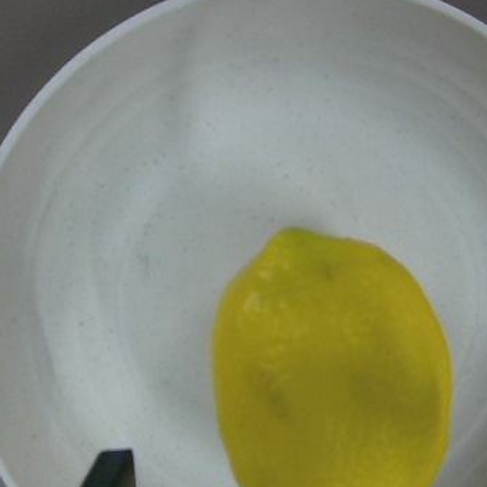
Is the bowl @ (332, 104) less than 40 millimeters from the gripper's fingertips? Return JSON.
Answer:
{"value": false}
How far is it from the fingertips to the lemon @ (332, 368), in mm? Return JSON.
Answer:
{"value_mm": 24}
